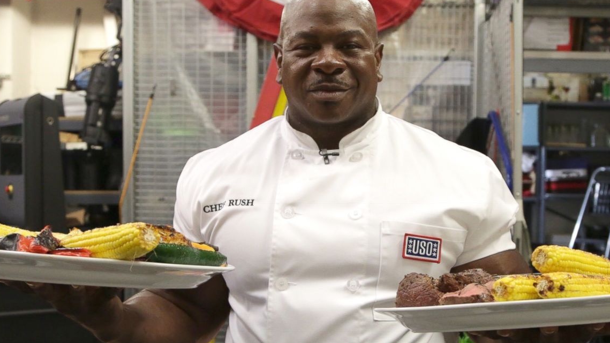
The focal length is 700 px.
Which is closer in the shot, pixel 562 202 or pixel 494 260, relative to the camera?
pixel 494 260

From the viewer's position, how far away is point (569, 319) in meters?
0.98

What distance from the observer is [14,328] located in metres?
4.47

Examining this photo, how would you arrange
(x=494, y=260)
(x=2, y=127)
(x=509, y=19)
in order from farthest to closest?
1. (x=2, y=127)
2. (x=509, y=19)
3. (x=494, y=260)

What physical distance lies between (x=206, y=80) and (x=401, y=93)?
1.09 m

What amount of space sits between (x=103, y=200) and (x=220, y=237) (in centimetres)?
363

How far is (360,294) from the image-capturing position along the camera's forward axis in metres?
1.48

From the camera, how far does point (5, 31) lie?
7665 millimetres

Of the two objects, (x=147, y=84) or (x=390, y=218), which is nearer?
(x=390, y=218)

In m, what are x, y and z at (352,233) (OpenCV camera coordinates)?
(0.10, 0.13, 1.50)

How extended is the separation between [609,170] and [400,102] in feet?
12.9

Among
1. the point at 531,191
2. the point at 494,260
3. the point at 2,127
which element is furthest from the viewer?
the point at 531,191

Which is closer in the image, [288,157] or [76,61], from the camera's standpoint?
[288,157]

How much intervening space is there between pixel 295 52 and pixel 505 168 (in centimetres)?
221

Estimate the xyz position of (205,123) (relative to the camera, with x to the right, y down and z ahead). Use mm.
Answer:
(-551, -267, 3893)

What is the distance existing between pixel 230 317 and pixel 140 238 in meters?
0.62

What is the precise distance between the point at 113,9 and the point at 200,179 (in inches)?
134

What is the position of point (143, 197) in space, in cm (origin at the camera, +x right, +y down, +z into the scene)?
(-89, 15, 388)

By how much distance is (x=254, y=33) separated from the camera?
3822 mm

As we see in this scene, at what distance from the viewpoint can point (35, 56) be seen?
26.8 feet

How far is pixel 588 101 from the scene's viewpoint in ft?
23.6

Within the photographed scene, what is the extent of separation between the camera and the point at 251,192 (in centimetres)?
162

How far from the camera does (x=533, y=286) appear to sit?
3.41 ft
